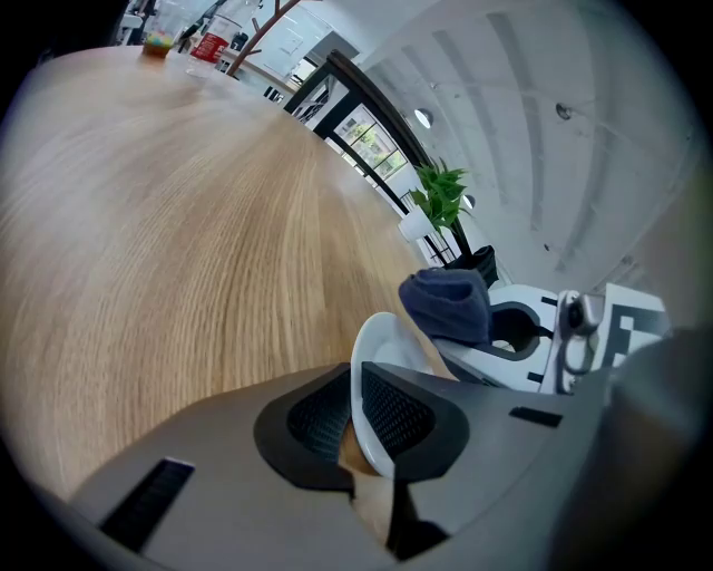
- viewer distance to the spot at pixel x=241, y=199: 11 cm.
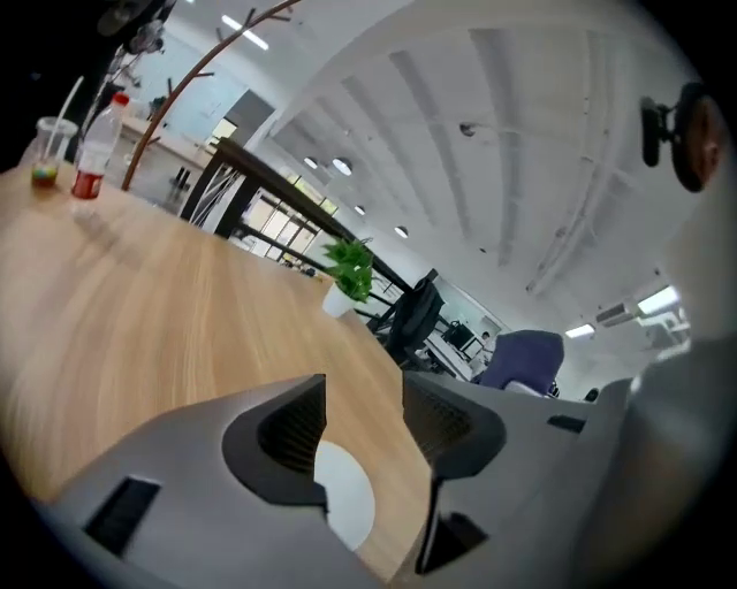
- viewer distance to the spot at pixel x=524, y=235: 268 cm.
